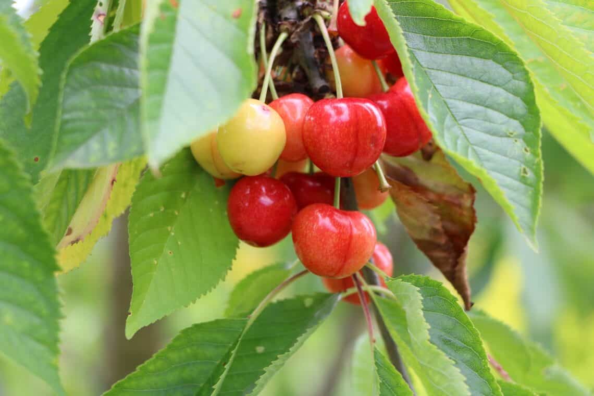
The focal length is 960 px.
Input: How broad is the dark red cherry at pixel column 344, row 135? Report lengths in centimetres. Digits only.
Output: 2.1
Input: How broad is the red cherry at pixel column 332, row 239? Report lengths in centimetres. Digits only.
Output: 2.2
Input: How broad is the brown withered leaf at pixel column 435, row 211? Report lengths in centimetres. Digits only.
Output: 2.3
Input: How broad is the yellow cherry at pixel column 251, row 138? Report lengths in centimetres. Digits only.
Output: 1.8
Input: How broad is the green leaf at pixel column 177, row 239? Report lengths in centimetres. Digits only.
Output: 3.1
